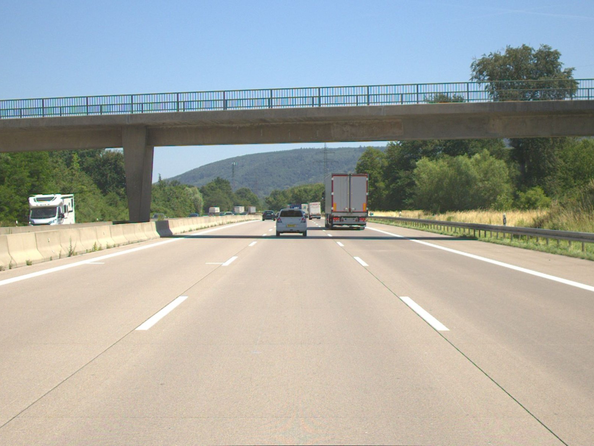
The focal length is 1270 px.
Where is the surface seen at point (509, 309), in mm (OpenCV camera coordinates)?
(3229, 1295, 19284)

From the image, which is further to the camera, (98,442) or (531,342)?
(531,342)

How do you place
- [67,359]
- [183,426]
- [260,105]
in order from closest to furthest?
1. [183,426]
2. [67,359]
3. [260,105]

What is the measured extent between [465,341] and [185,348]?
3234 mm

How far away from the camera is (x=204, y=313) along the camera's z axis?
59.5ft

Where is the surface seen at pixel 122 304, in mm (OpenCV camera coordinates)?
(-2694, 1253, 19696)

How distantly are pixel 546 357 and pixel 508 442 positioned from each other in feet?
15.9

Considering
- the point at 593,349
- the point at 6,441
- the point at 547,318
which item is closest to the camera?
the point at 6,441

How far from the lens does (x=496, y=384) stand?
11.0m

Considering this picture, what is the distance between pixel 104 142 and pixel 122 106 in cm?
329

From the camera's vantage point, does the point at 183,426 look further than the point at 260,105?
No

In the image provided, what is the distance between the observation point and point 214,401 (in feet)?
32.8

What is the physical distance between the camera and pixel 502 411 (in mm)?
9578

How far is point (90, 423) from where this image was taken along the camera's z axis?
354 inches

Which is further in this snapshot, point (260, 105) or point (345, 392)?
point (260, 105)

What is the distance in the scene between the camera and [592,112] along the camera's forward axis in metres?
61.9

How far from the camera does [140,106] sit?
235ft

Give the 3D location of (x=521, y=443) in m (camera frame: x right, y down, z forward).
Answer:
(1.47, 1.43, 8.29)

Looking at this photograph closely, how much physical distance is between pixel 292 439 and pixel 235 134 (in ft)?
192

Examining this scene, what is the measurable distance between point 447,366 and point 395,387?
4.63 ft

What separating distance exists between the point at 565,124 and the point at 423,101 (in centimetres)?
710

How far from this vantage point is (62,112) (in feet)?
219

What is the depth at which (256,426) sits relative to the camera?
891cm
